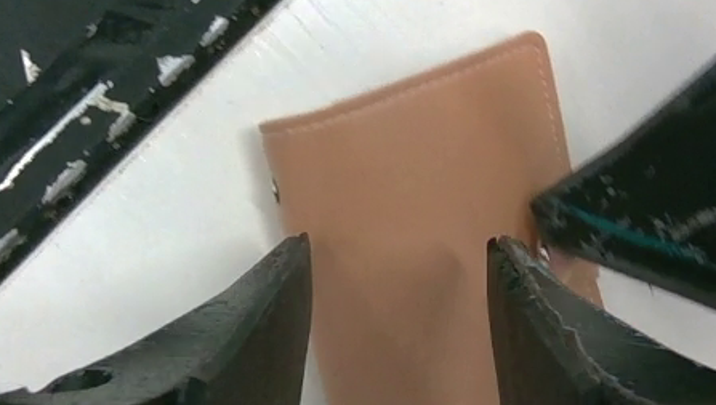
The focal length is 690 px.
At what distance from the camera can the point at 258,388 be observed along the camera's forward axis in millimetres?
93

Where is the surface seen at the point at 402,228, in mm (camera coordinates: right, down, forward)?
(11, 6, 170)

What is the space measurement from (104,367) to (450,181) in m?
0.10

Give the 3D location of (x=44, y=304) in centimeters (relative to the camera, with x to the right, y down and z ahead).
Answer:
(-6.8, 2.2, 15.8)

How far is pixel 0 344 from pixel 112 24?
0.240ft

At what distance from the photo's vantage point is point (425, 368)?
0.573 ft

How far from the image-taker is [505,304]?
11.6cm

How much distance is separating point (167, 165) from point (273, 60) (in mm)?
35

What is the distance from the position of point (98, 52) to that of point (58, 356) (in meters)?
0.07

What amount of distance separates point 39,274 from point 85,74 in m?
0.04

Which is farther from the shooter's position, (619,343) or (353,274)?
(353,274)

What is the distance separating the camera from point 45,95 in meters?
0.15

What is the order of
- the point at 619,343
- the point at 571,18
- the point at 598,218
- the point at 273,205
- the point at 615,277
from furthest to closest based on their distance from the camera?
the point at 615,277, the point at 571,18, the point at 273,205, the point at 598,218, the point at 619,343

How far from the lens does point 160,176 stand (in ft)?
0.53

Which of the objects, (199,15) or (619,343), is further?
(199,15)

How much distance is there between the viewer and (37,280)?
15.6 cm

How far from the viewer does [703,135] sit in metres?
0.13

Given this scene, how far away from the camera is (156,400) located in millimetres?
63

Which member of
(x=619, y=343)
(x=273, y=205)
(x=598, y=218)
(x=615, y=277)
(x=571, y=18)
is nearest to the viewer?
(x=619, y=343)

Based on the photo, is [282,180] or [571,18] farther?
[571,18]

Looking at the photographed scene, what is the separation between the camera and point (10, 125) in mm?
148

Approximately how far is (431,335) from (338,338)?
23 millimetres

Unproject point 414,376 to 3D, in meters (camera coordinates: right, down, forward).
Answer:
(0.014, 0.043, 0.175)
